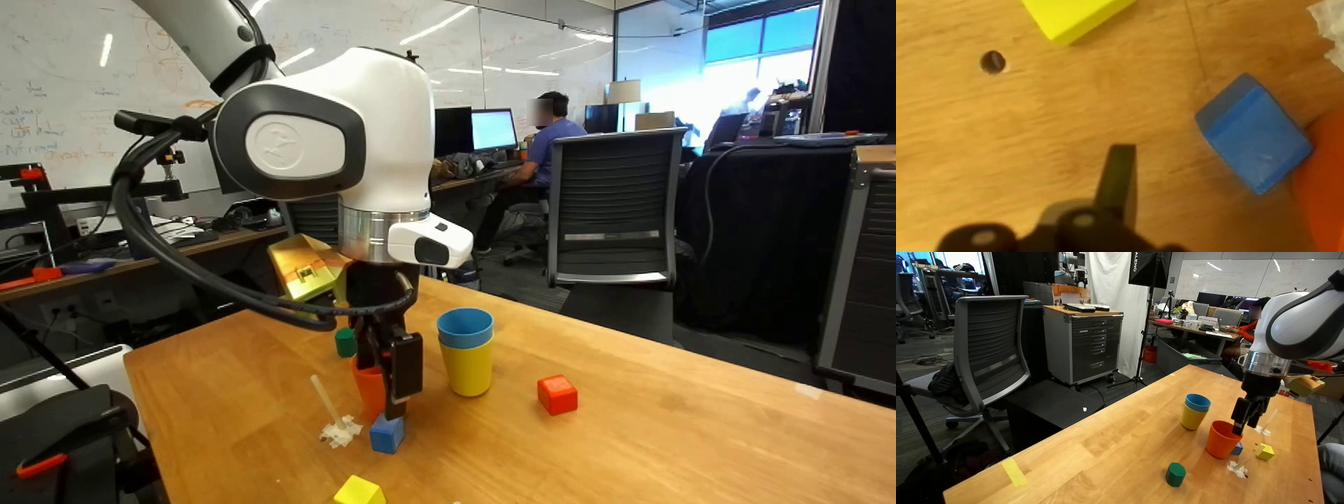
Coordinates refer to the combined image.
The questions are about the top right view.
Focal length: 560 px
What's the grasp width for the small blue block @ (1257, 134)? Roughly is fine.
1 inch
From this vantage point, how far off is the small blue block @ (1257, 134)? Roughly is fine.
8 inches
